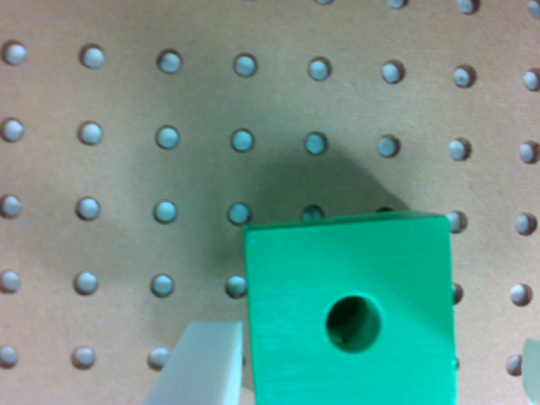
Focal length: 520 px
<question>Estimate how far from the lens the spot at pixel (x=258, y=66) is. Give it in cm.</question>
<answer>17.9 centimeters</answer>
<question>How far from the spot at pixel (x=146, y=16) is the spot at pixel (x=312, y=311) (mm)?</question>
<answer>110 millimeters</answer>
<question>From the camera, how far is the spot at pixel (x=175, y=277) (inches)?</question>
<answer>7.1 inches</answer>
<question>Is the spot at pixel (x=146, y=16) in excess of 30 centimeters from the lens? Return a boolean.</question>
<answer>false</answer>
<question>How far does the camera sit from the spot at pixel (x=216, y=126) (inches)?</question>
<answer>7.1 inches</answer>
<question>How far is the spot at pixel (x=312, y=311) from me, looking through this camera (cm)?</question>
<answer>15.4 centimeters</answer>
